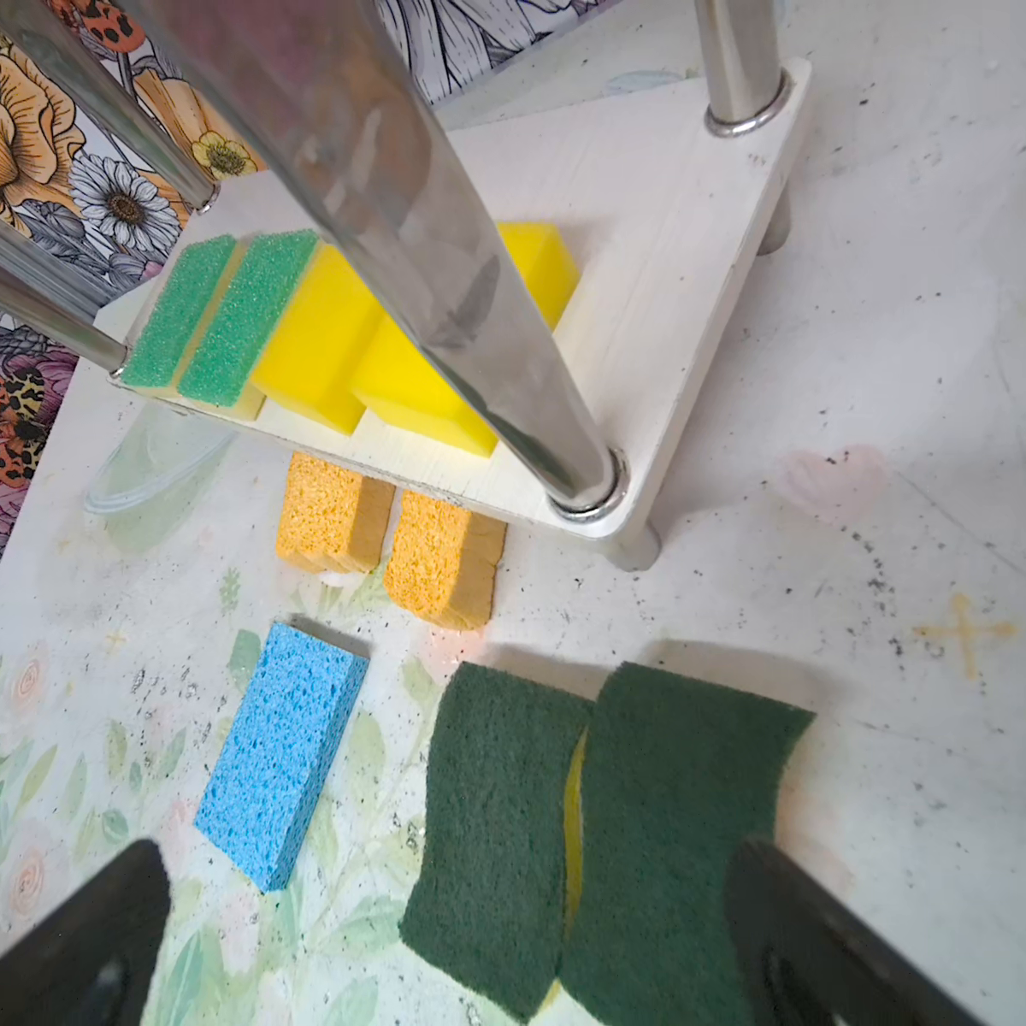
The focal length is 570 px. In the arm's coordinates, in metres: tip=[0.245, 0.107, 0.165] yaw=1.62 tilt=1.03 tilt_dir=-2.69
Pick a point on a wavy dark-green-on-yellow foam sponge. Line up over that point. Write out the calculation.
Wavy dark-green-on-yellow foam sponge: pixel (482, 924)
Going straight down, the gripper lands at: (654, 849)
Offset right in the image ≈ -0.069 m
Offset up in the image ≈ -0.025 m
Image right, in the arm's axes = (cos(yaw), sin(yaw)) = (cos(1.62), sin(1.62)) = (-0.049, 0.999)
Image up, in the arm's axes = (-sin(yaw), cos(yaw)) = (-0.999, -0.049)
Move = offset right × image right + offset up × image up = -0.069 × (-0.049, 0.999) + (-0.025) × (-0.999, -0.049) = (0.028, -0.068) m
Goal = tip + move = (0.245, 0.107) + (0.028, -0.068) = (0.273, 0.039) m
Length of the move = √(0.028² + (-0.068)²) = 0.074 m
Lined up already (within 0.02 m)? 0.074 ≥ 0.02, so no
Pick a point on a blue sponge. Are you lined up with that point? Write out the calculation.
Blue sponge: pixel (271, 767)
Going straight down, the gripper lands at: (654, 849)
Offset right in the image ≈ -0.207 m
Offset up in the image ≈ 0.038 m
Image right, in the arm's axes = (cos(yaw), sin(yaw)) = (cos(1.62), sin(1.62)) = (-0.049, 0.999)
Image up, in the arm's axes = (-sin(yaw), cos(yaw)) = (-0.999, -0.049)
Move = offset right × image right + offset up × image up = -0.207 × (-0.049, 0.999) + 0.038 × (-0.999, -0.049) = (-0.028, -0.209) m
Goal = tip + move = (0.245, 0.107) + (-0.028, -0.209) = (0.217, -0.102) m
Length of the move = √((-0.028)² + (-0.209)²) = 0.211 m
Lined up (within 0.02 m)? 0.211 ≥ 0.02, so no
